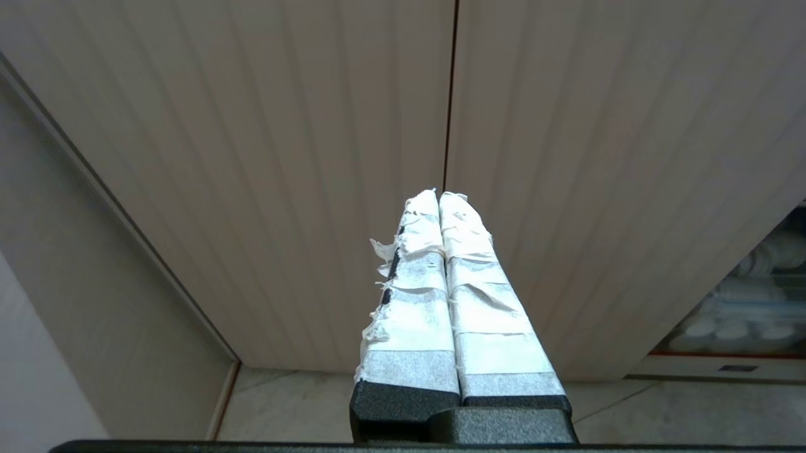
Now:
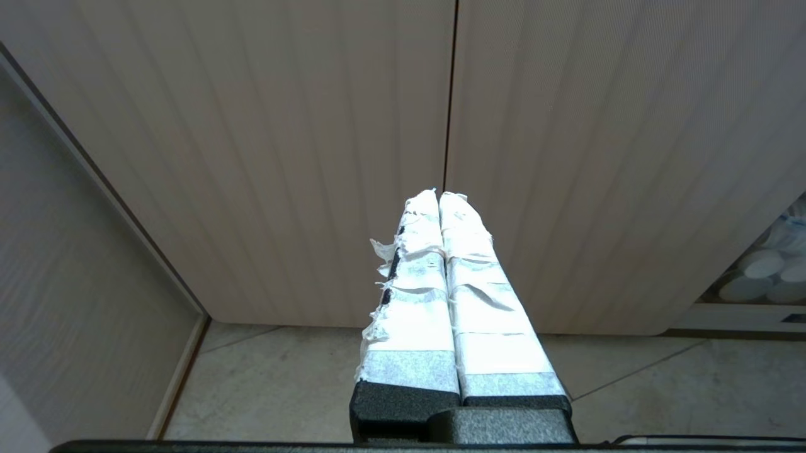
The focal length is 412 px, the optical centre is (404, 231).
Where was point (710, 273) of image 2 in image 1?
[651, 340]
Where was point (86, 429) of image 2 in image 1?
out of view
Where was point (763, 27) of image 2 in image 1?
[656, 206]
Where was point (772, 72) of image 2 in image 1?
[668, 227]
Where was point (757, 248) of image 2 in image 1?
[693, 314]
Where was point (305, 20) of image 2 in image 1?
[339, 195]
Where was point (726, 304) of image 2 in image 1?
[674, 355]
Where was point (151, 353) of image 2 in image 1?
[197, 399]
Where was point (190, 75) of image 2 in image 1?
[252, 221]
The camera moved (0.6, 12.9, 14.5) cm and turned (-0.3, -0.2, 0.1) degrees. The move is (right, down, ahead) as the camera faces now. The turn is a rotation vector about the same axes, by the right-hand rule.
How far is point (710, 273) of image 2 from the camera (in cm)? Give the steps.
In image 1: (651, 340)
Lens distortion: small
With the camera's turn undone = (651, 340) rotated by (0.3, 0.2, -0.1) degrees = (653, 337)
Disparity in y = 337 - 273 = 64 px
Pixels from centre = 337 - 231 = 106 px
Depth = (focal length · move down - pixels from centre · move ahead) / disparity = (412 · 12.9 - 106 · 14.5) / 64 = (5314.8 - 1537) / 64 = 3777.8 / 64 = 59.0 cm
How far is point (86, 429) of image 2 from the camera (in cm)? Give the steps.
In image 1: out of view, so can't triangulate
Estimated depth ≈ 54.9 cm
